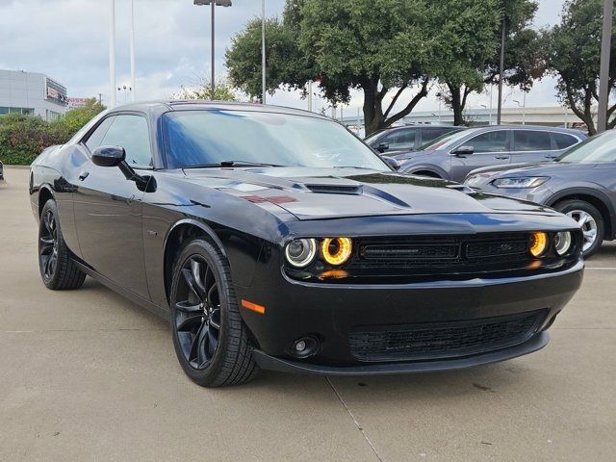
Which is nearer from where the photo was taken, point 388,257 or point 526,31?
point 388,257

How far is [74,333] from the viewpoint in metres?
4.26

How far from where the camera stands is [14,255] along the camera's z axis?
7.07m

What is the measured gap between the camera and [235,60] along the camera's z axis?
107 feet

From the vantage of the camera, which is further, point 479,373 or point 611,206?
point 611,206

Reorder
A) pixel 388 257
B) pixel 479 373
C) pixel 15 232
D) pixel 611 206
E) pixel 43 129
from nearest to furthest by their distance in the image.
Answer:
1. pixel 388 257
2. pixel 479 373
3. pixel 611 206
4. pixel 15 232
5. pixel 43 129

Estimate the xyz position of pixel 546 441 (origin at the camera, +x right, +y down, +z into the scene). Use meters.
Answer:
(1.01, 0.89, 2.81)

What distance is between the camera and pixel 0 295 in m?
5.23

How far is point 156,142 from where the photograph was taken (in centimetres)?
405

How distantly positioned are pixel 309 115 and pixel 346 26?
78.5 feet

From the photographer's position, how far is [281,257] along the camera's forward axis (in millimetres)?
2717

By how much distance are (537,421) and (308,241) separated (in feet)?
4.46

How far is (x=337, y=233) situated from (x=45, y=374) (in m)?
1.85

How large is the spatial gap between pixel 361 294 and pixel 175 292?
3.89ft

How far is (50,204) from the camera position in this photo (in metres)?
5.42

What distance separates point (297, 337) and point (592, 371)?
1.89m

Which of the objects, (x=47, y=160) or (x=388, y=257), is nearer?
(x=388, y=257)

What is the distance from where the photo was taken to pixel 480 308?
2920 mm

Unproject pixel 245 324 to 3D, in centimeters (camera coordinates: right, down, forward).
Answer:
(-28, 42, 296)

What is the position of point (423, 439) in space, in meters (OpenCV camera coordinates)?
(0.49, 0.88, 2.80)

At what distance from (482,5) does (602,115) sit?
14.8 metres

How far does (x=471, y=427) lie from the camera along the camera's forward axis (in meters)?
2.93

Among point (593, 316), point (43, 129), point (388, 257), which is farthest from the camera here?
point (43, 129)
